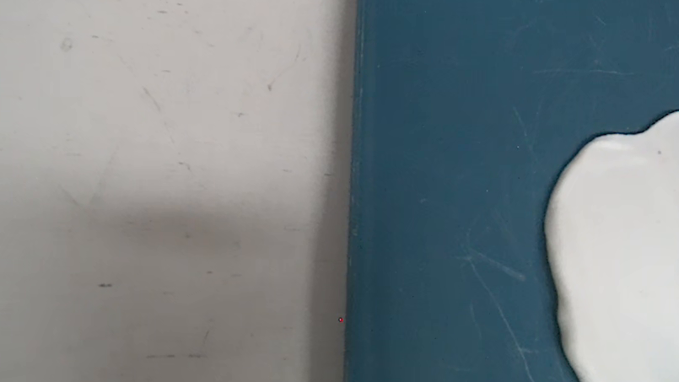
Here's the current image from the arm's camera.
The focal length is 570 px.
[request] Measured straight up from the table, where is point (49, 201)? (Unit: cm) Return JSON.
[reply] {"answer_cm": 0.0}
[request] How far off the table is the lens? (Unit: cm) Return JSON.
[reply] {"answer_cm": 17.5}
